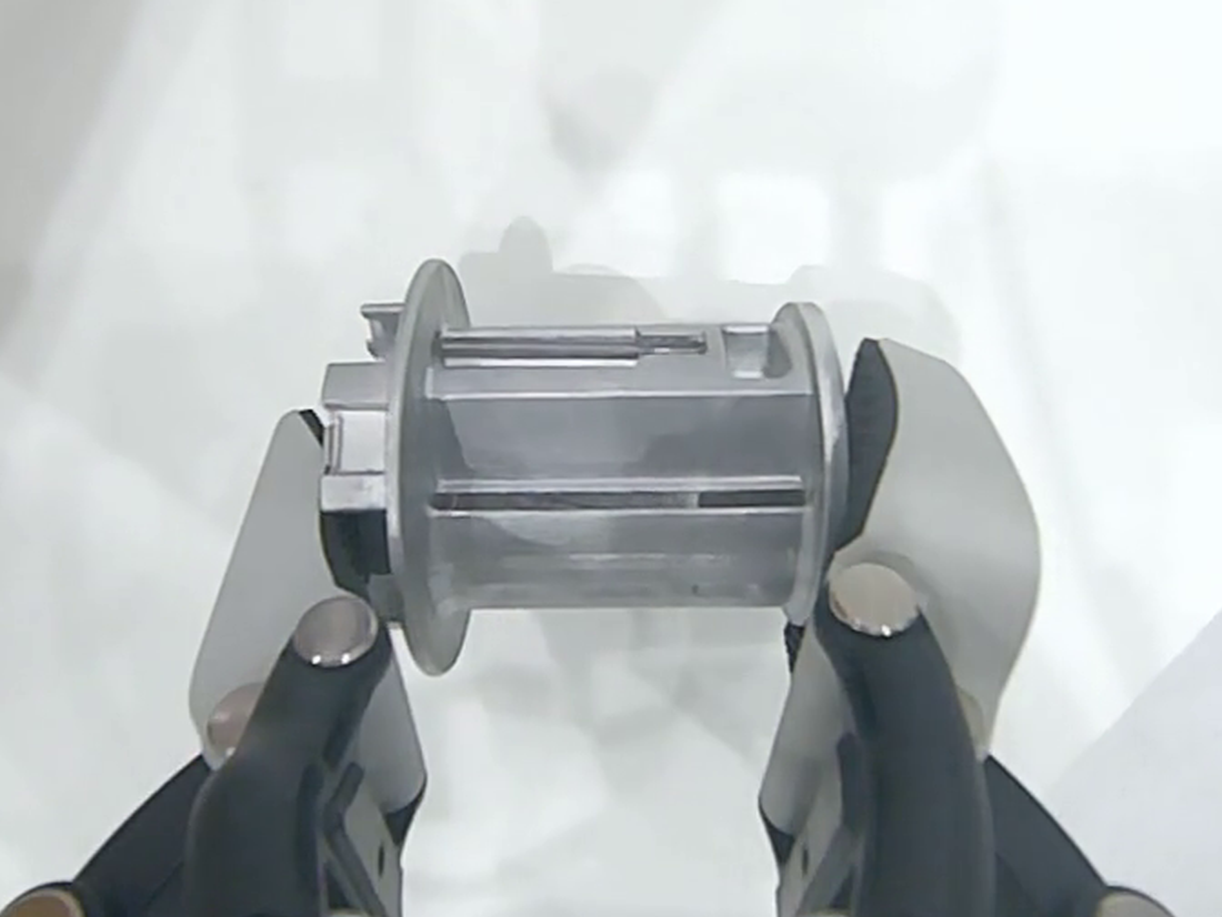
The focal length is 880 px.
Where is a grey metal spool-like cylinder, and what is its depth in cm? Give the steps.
Position in the image: (659, 466)
Edges: (326, 464), (845, 473)
Apparent size = sqrt((845 - 326)**2 + (473 - 464)**2) = 519 px
Real size ~ 6.1 cm
Depth = focal length * real size / apparent size = 880 * 6.1 / 519 = 10.3 cm
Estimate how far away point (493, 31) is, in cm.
14.6
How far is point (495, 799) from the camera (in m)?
0.178
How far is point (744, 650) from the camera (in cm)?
15.8
